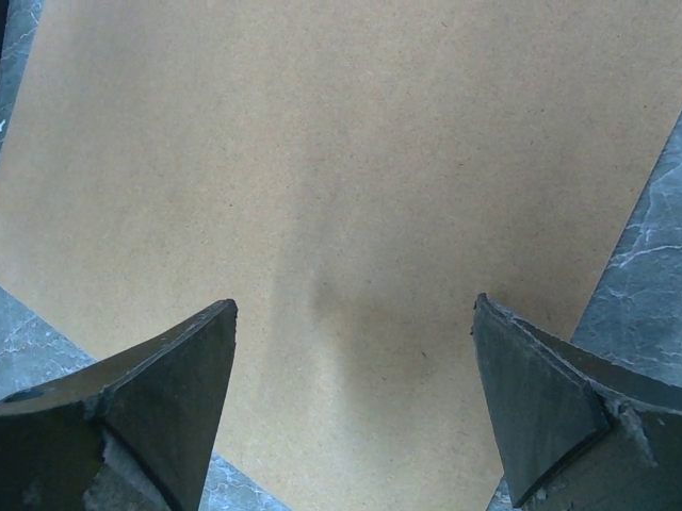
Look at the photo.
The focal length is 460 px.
point (192, 382) camera range: 10.9 cm.
measured depth of point (497, 422): 12.1 cm.
depth to point (607, 481): 6.7 cm.
depth reading for point (433, 439): 15.9 cm.
lens-to-point (457, 143) distance: 15.8 cm.
